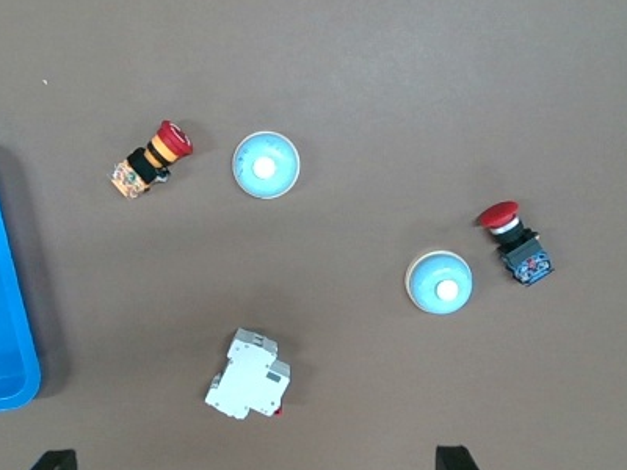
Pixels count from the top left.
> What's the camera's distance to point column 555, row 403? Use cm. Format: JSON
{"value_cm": 63.5}
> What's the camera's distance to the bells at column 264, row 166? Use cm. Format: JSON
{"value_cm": 54.6}
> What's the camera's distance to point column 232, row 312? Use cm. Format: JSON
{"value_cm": 61.2}
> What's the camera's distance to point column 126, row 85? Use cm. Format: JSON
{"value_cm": 57.2}
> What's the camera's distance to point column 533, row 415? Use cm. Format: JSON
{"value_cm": 63.7}
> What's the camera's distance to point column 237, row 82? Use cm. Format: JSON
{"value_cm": 57.4}
